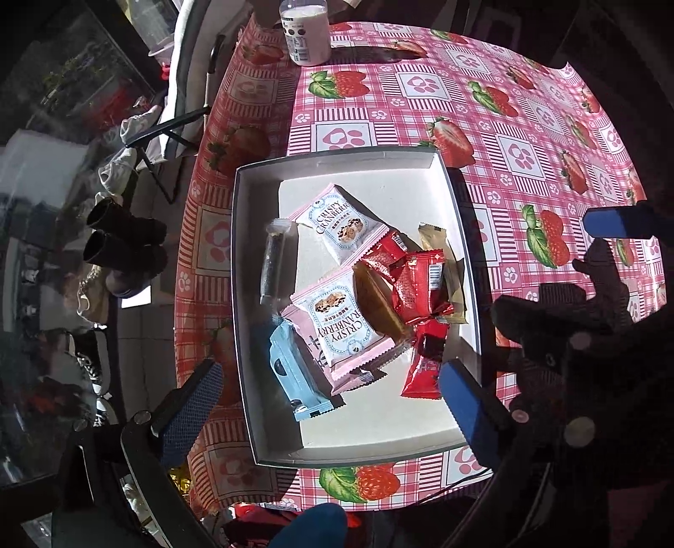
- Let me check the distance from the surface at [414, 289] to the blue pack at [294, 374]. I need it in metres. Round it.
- 0.13 m.
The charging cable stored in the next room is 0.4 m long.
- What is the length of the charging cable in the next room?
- The charging cable is 0.4 m long.
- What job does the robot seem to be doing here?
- It seems to be picking up or sorting small wrapped snacks in an open box.
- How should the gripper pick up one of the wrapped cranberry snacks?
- Pinch it gently by the edge of the wrapper so the snack inside isn't crushed.
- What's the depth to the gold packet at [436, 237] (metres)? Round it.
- 0.23 m.
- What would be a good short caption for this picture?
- Wrapped snacks on a strawberry-print table
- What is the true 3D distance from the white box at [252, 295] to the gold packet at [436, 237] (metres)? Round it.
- 0.19 m.
